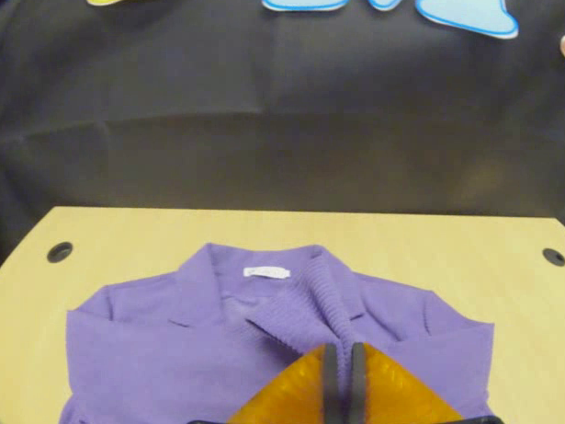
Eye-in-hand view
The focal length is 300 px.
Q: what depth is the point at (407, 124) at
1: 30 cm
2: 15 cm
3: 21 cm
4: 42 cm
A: 4
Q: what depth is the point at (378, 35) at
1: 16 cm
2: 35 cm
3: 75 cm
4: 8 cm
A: 2
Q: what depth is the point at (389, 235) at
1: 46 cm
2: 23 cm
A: 1
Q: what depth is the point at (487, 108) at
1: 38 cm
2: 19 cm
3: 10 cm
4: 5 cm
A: 1
